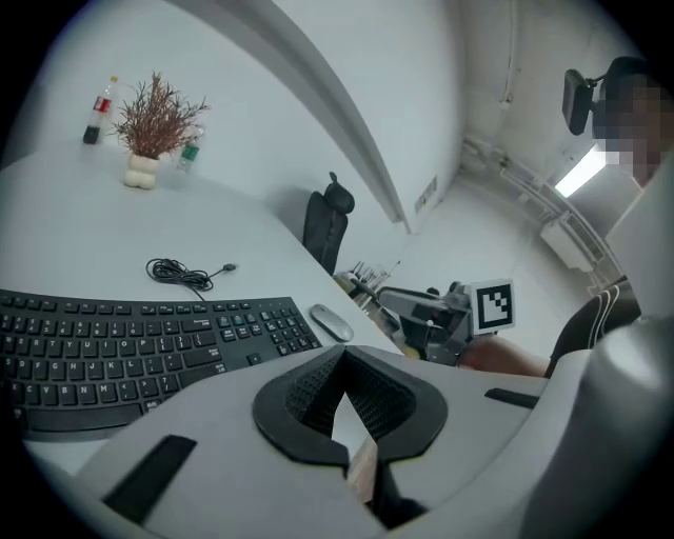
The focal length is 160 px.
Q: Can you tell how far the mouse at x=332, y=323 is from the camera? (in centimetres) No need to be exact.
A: The camera is 32 cm from the mouse at x=332, y=323.
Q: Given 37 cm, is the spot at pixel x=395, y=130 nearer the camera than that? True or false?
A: False.
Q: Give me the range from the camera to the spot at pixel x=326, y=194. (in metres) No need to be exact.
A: 0.80 m from the camera.
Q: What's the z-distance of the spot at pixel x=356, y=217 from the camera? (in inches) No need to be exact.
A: That's 62 in.
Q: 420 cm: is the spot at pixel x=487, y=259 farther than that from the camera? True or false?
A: False.
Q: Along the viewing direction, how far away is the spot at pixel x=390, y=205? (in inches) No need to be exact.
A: About 73 in.
